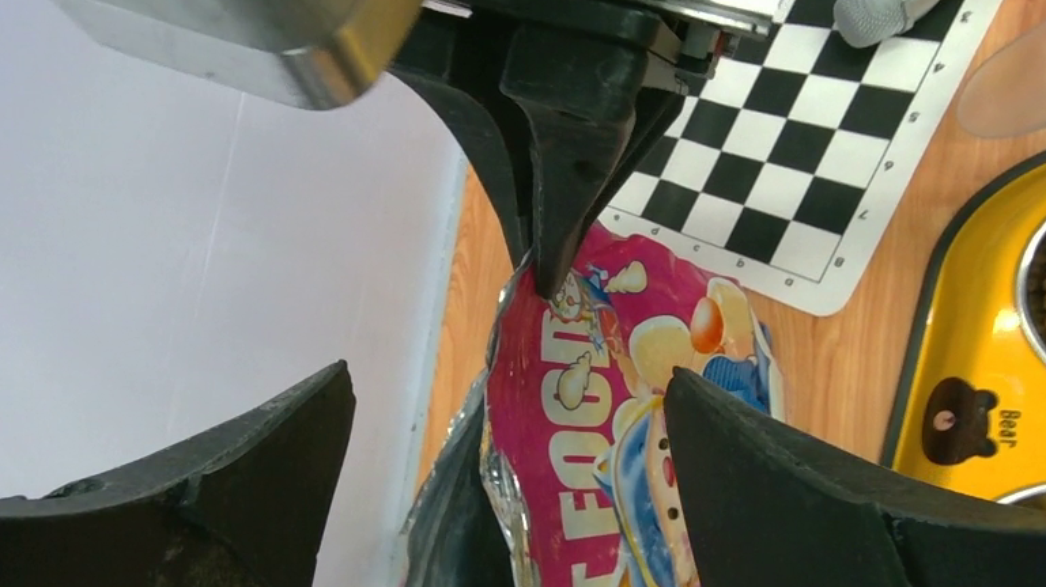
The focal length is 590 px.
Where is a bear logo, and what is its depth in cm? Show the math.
Location: (954, 438)
Edges: (958, 464), (960, 380)
Apparent size = √((960 − 958)² + (464 − 380)²) = 84 px
Real size ≈ 4.8 cm
Depth = focal length × real size ÷ apparent size = 590 × 4.8 ÷ 84 = 33.7 cm
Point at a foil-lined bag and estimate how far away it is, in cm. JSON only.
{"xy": [645, 315], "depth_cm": 24.7}
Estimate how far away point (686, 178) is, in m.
0.484
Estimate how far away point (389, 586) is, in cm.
58.5
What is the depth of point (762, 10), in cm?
9.4
